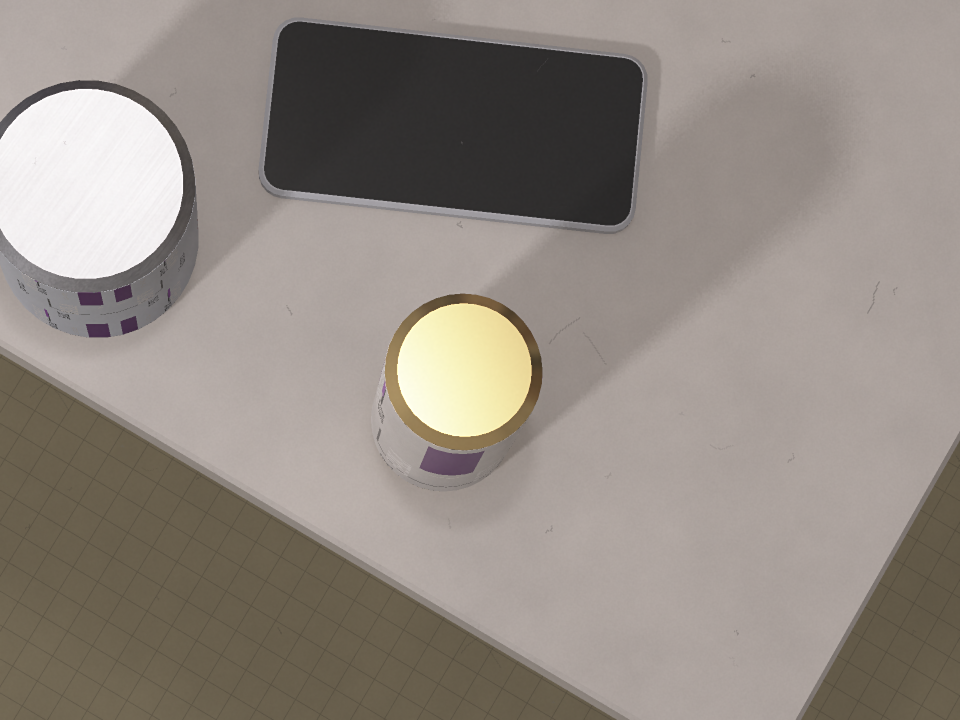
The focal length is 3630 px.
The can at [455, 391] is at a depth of 1.2 m.
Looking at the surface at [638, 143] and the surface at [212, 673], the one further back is the surface at [212, 673].
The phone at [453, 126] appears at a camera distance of 1.4 m.
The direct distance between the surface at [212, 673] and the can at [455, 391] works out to 0.8 m.
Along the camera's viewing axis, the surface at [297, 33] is 1.4 m out.
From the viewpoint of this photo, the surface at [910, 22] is 1.4 m away.
